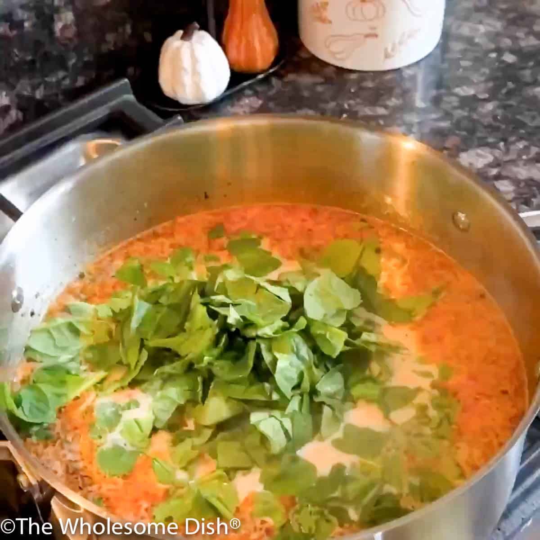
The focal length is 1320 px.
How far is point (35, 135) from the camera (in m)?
1.032
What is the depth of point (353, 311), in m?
0.973
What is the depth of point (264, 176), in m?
1.046
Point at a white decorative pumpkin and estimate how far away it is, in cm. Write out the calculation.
Location: (193, 67)
Edge pixels: (184, 30), (202, 102)
Apparent span = √((202 − 184)² + (102 − 30)²) = 74 px
Physical span ≈ 6.0 cm
Depth = focal length × physical span ÷ apparent span = 1320 × 6.0 ÷ 74 = 107.0 cm
